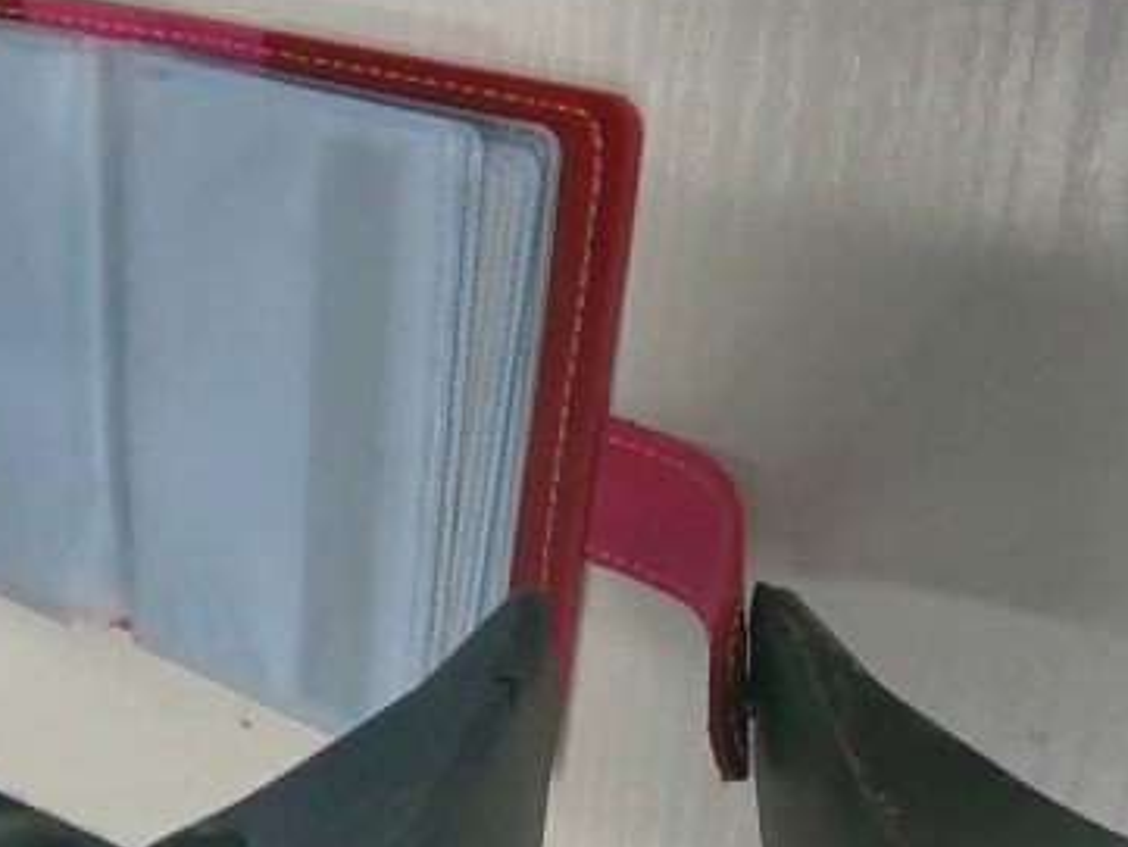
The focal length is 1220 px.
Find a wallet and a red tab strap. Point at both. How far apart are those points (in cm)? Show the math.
Wallet: pixel (217, 323), depth ~ 17.5 cm
Red tab strap: pixel (663, 501), depth ~ 16.0 cm
Gap across the image ~ 6.9 cm
Depth gap = 17.5 - 16.0 = 1.5 cm
Total distance = sqrt(gap across the image**2 + depth gap**2) = sqrt(6.9**2 + 1.5**2) = 7.1 cm
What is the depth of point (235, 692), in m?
0.195
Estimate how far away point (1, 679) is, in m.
0.243
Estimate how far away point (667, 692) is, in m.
0.171
